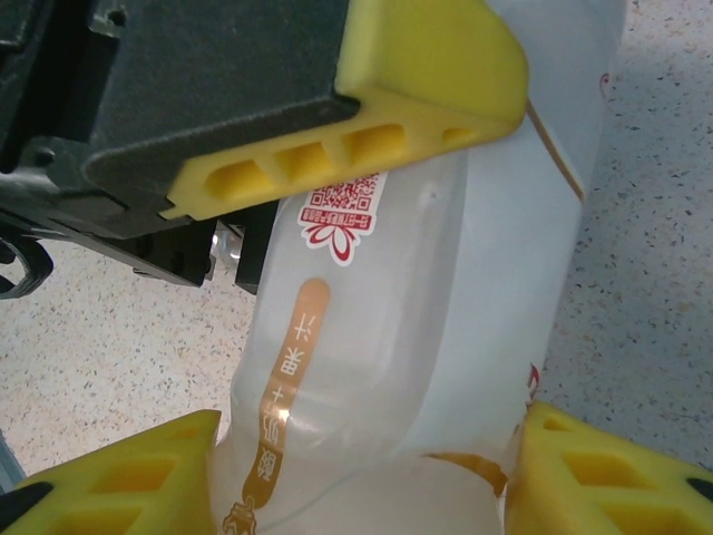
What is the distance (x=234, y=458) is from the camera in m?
0.071

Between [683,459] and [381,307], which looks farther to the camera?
[683,459]

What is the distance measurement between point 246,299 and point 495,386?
22.2 cm

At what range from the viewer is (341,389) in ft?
0.224

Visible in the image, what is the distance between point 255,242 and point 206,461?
87 millimetres

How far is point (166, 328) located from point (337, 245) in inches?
9.94

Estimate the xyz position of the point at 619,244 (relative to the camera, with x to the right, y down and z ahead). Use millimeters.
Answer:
(122, -13, 201)

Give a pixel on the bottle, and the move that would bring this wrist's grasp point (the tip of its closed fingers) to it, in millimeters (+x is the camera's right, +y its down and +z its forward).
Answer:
(379, 367), offset (2, -20, -26)

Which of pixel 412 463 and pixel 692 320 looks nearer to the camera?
pixel 412 463

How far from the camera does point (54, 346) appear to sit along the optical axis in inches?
12.87

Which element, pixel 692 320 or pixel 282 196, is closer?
pixel 282 196

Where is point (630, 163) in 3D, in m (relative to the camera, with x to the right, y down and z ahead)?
(0.134, -0.054, 0.214)

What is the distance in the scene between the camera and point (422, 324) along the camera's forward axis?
6.8cm

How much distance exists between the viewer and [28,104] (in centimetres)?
6.5

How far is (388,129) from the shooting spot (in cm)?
6.7

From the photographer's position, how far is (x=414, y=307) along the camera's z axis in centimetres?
6.9

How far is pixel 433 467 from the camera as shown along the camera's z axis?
0.223 feet

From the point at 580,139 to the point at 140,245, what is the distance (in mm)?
92
